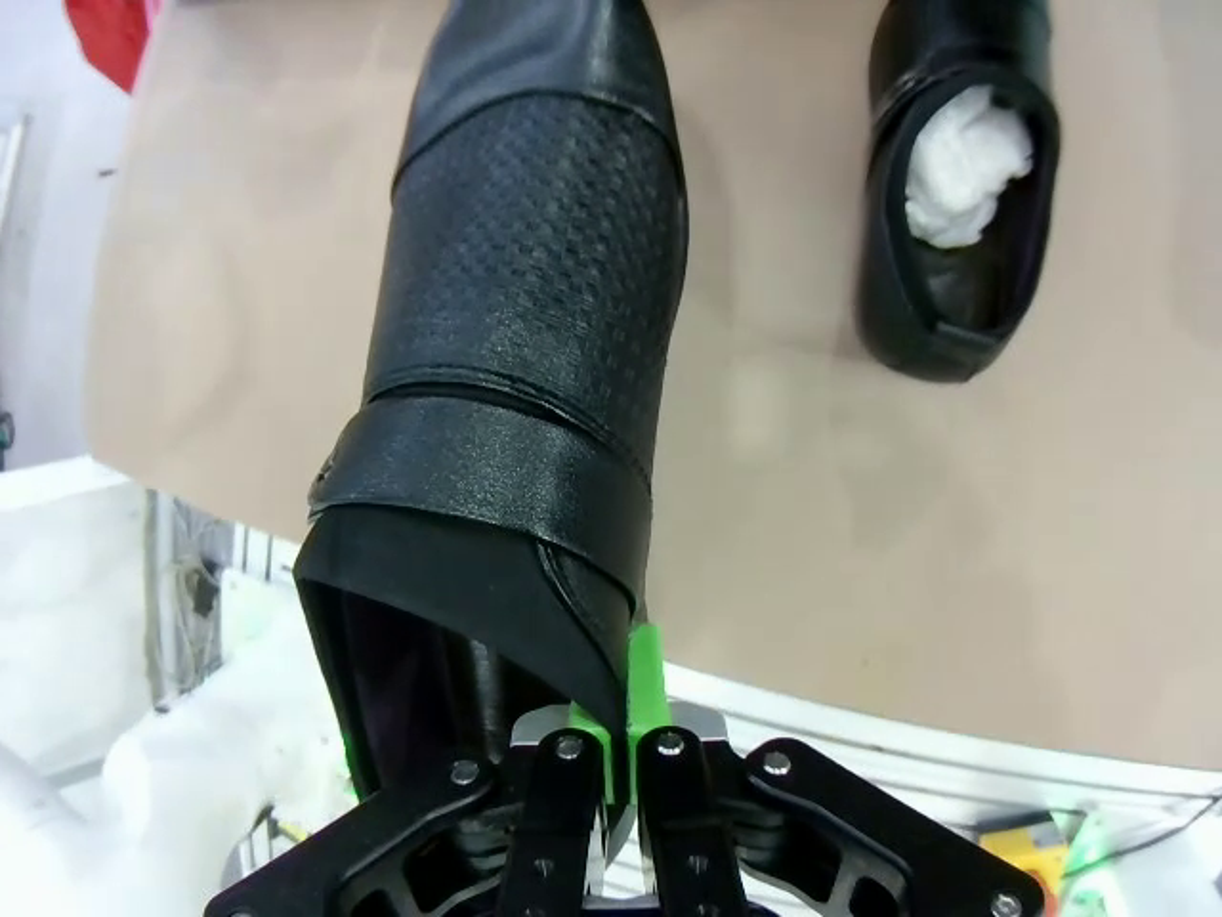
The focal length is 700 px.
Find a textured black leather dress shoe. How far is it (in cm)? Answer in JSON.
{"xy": [468, 572], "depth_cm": 11.1}
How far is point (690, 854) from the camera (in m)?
0.08
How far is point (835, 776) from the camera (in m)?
0.09
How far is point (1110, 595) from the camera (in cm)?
31.6
